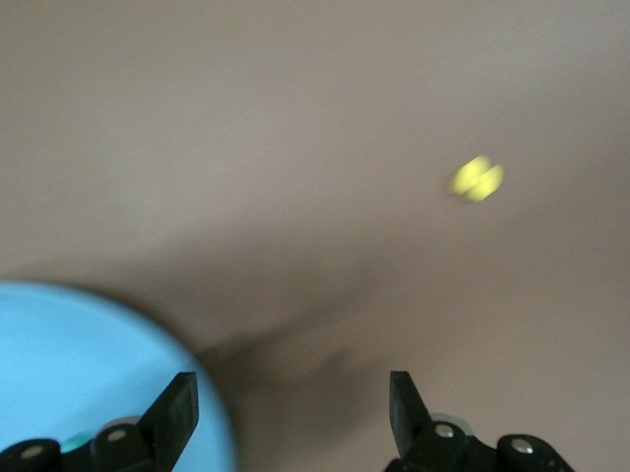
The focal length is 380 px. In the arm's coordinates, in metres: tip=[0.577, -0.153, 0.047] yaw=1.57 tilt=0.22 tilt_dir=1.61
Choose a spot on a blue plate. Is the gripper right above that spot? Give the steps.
Blue plate: at (86, 363)
Spot straight below the gripper: (279, 342)
Gap right in the image ≈ -0.097 m
Gap up in the image ≈ 0.001 m
Image right, in the arm's axes = (cos(yaw), sin(yaw)) = (cos(1.57), sin(1.57)) = (0.001, 1.000)
Image up, in the arm's axes = (-sin(yaw), cos(yaw)) = (-1.000, 0.001)
Move = gap right * image right + gap up * image up = -0.097 * (0.001, 1.000) + 0.001 * (-1.000, 0.001) = (-0.001, -0.097) m
Target = tip + move = (0.577, -0.153) + (-0.001, -0.097) = (0.576, -0.250) m
Length of the move = sqrt((-0.001)^2 + (-0.097)^2) = 0.097 m
Lined up (within 0.02 m)? 0.097 >= 0.02, so no
